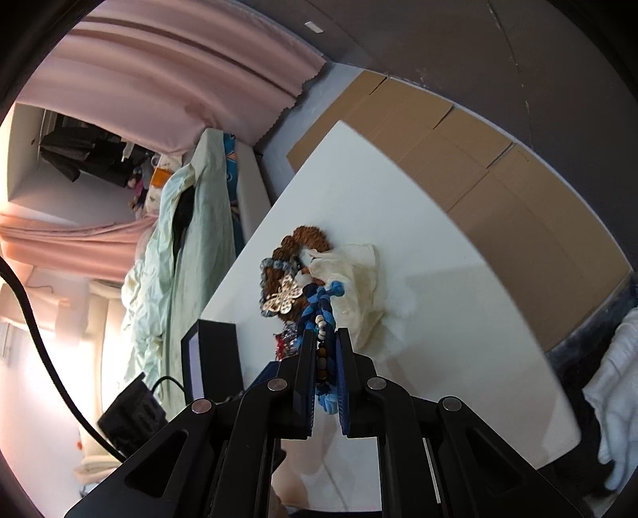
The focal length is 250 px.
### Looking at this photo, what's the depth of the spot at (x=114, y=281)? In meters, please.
About 1.846 meters from the camera.

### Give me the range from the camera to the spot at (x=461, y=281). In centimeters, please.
Approximately 13.0 centimeters.

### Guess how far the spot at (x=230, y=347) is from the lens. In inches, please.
Depth: 12.2 inches.

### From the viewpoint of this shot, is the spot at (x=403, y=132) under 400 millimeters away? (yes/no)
No.

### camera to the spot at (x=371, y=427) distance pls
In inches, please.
Somewhere near 2.6 inches.

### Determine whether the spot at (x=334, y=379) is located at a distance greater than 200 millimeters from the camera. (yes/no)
No.

